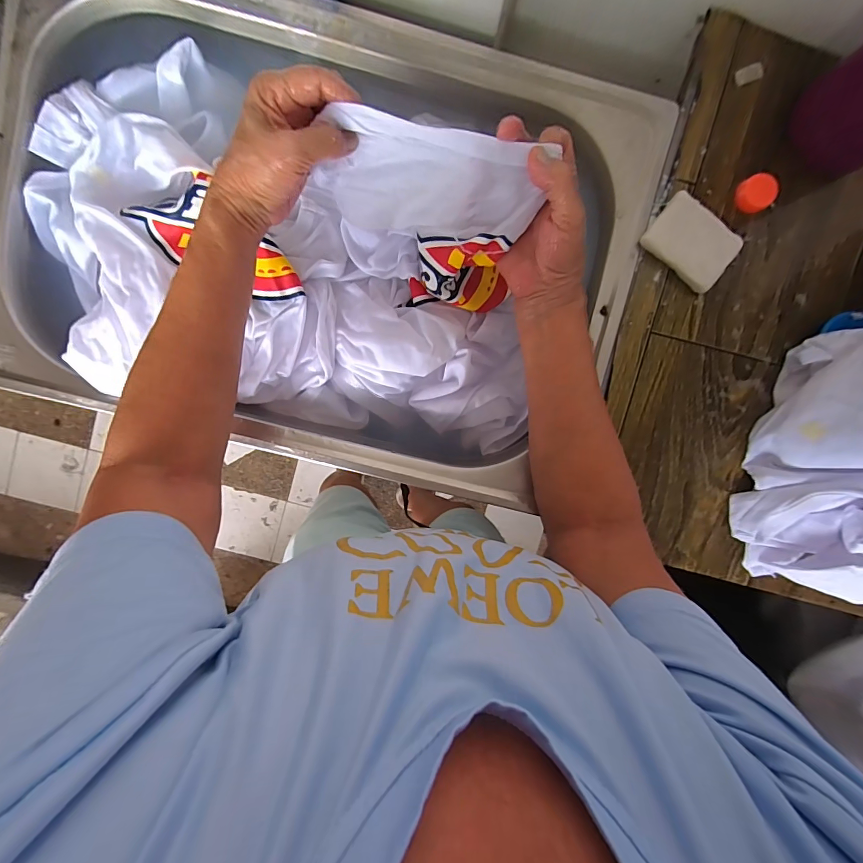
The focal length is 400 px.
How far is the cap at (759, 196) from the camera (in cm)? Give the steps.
Edges: (734, 193), (778, 193)
Real size ≈ 4.0 cm
Apparent size = 778 - 734 = 44 px
Depth = focal length · real size / apparent size = 400 · 4.0 / 44 = 36.4 cm
